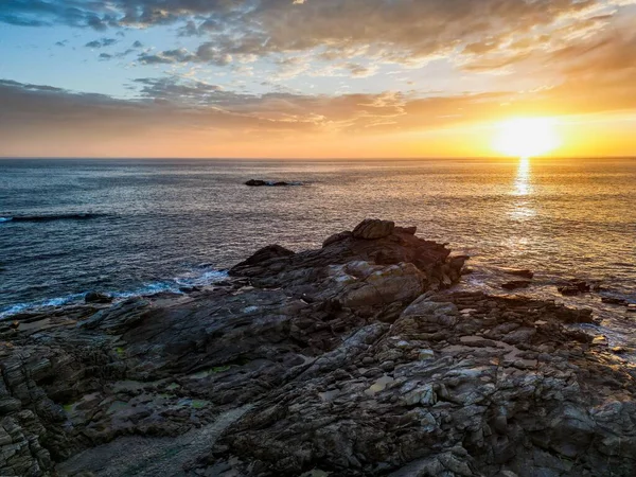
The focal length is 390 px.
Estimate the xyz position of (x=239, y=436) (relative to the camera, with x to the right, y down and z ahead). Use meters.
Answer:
(-3.67, 9.20, 18.34)

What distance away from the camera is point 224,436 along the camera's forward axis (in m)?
18.9

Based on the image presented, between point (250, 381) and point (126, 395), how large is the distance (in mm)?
6998

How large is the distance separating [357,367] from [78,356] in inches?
686

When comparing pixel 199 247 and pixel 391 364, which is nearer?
pixel 391 364

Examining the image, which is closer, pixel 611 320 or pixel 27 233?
pixel 611 320

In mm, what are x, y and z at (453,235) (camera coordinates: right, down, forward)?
(22729, -446, 66312)

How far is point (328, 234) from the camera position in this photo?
67.9m

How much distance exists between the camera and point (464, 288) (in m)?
40.4

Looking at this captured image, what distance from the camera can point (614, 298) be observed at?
36.2m

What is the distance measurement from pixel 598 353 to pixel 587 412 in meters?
9.84

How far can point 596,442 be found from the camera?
1577cm

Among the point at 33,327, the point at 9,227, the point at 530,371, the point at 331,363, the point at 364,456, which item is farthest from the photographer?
the point at 9,227

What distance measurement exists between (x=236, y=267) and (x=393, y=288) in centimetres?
2080

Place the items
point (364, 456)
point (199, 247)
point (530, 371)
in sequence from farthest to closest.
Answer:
point (199, 247) > point (530, 371) > point (364, 456)

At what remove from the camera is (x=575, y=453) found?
15.8 metres

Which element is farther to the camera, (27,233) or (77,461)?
(27,233)

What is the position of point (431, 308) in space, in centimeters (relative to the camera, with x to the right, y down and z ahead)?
(839, 519, 2903)

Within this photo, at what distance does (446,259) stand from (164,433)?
36.4 meters

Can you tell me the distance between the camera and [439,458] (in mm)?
15148

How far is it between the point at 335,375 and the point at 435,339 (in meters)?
7.29

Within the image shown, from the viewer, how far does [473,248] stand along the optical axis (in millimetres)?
57688

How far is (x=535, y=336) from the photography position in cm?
2527
